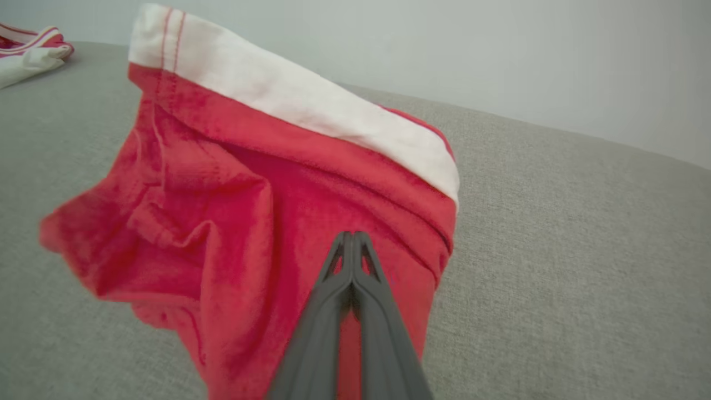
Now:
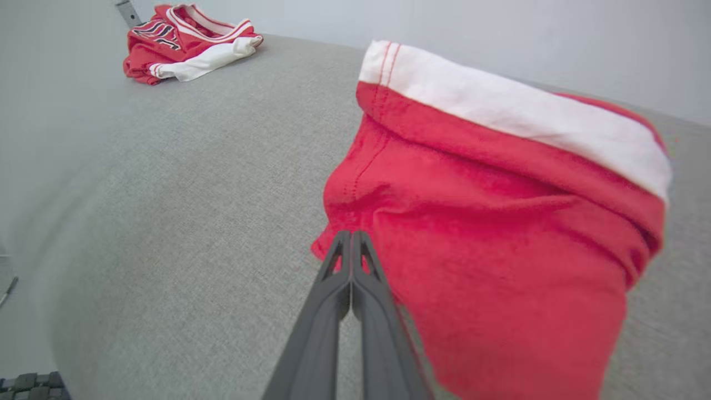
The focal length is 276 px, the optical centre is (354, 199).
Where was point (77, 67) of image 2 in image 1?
out of view
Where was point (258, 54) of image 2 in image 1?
[66, 67]
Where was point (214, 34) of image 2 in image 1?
[14, 44]
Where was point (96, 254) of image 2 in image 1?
out of view
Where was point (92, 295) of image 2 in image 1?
out of view
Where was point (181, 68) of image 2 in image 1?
out of view
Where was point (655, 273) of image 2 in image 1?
[455, 271]
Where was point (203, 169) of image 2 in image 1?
out of view
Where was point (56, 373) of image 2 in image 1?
out of view
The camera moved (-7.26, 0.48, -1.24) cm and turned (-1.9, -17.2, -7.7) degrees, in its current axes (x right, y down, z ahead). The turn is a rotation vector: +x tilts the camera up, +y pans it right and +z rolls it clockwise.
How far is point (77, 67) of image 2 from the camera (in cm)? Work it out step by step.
In image 1: out of view, so can't triangulate
Estimated depth ≈ 83.1 cm
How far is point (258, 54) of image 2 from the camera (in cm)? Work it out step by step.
In image 1: (66, 67)
Lens distortion: too large to triangulate
Estimated depth ≈ 40.2 cm
